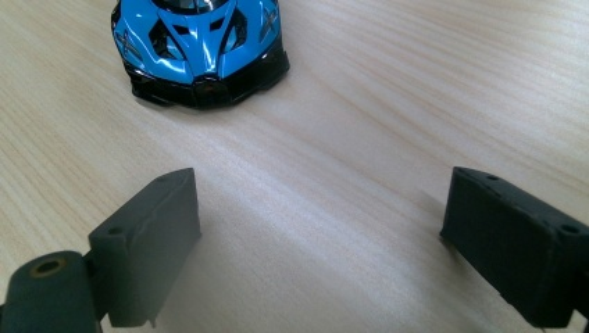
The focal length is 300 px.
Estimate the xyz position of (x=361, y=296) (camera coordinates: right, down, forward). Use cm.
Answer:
(2.1, 4.0, 9.2)

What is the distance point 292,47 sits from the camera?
0.14m

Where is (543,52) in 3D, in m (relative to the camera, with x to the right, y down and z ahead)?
(0.116, -0.053, 0.139)

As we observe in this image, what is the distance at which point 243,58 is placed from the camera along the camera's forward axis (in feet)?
0.38

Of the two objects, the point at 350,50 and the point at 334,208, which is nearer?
the point at 334,208

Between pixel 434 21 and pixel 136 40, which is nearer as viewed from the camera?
pixel 136 40

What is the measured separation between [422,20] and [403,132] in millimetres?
72

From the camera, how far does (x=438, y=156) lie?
0.377 ft

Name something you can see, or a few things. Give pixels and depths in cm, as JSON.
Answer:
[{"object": "blue toy car", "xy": [202, 46], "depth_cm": 11.7}]

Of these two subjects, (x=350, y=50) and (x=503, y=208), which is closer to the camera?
(x=503, y=208)

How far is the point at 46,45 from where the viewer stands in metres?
0.15

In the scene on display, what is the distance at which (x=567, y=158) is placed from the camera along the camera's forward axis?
0.11 m

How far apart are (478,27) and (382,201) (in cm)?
11.0

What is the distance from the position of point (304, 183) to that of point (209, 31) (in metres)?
0.07

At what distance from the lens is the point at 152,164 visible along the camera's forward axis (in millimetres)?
114

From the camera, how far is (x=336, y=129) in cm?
12.1

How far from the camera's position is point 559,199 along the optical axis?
10.6cm

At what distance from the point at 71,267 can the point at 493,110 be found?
0.15 metres
